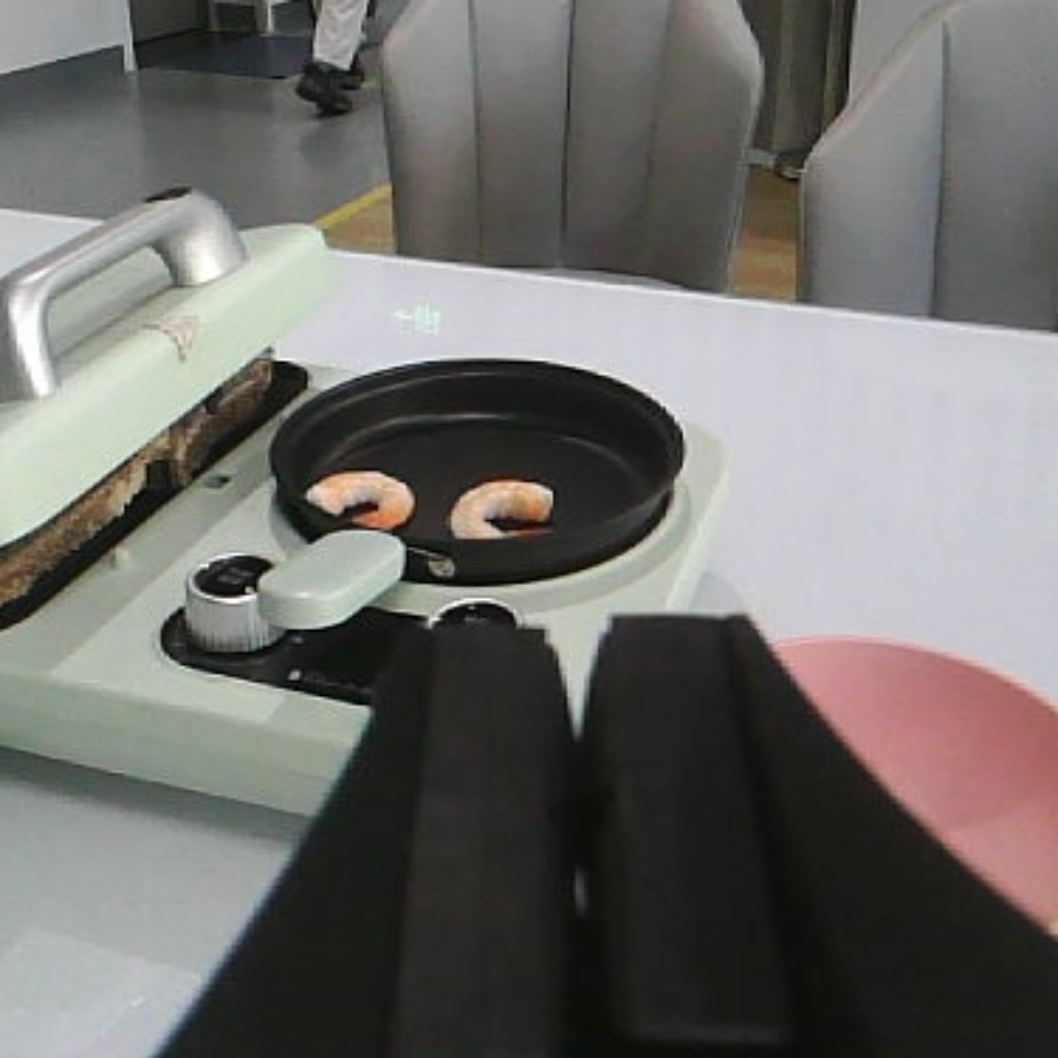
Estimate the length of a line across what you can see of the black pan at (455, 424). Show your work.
Real size ~ 15.6 cm
Edges: (275, 471), (675, 471)
Size in the image = 675 - 275 = 400 px
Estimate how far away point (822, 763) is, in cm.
9.0
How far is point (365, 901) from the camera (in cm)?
7.9
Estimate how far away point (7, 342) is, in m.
0.463
